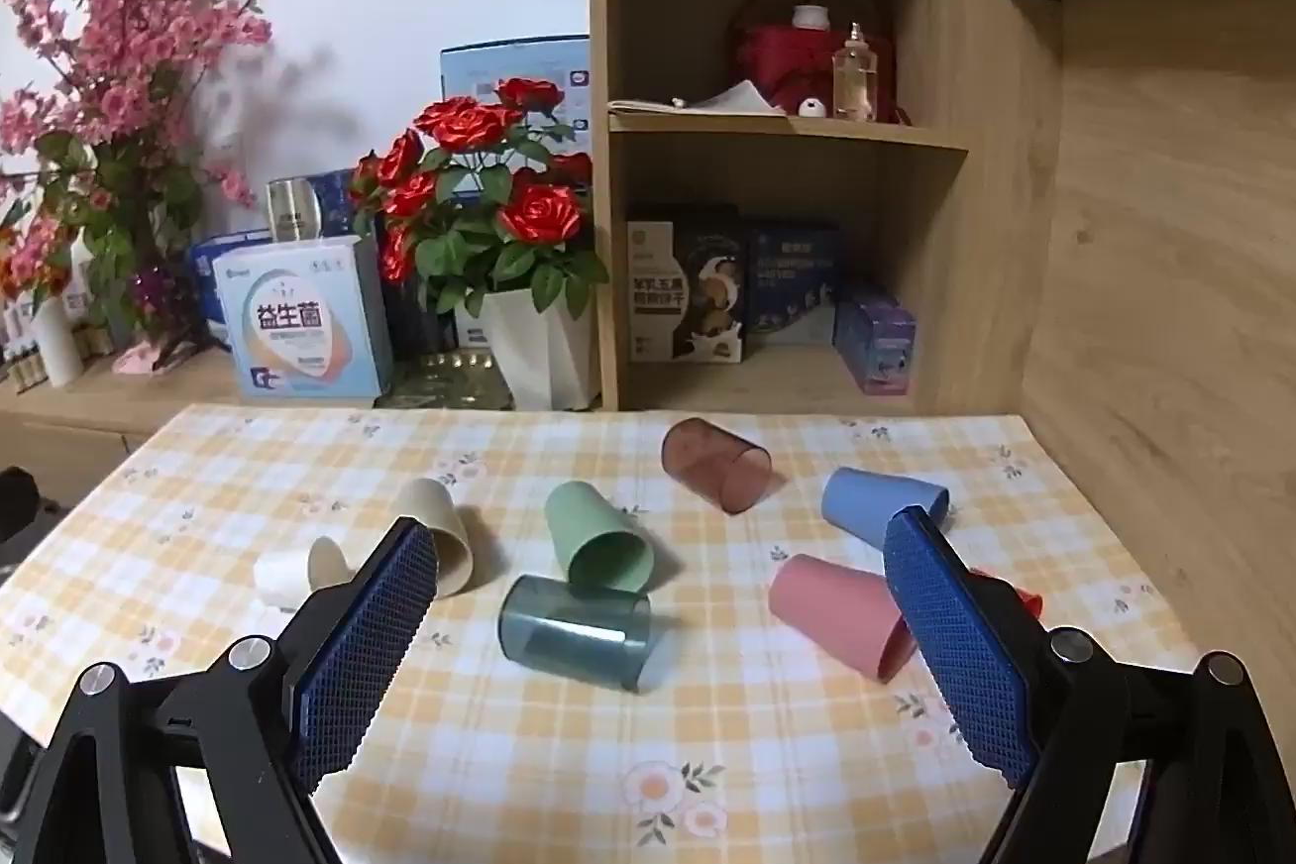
Someone says the brown translucent cup seen at 716,464 is farther from the camera than the pink cup seen at 838,606. Are they right?
yes
Splitting the picture with one vertical line so the pink cup seen at 838,606 and the teal cup seen at 623,557 land on different sides, which side gets the pink cup seen at 838,606: left or right?
right
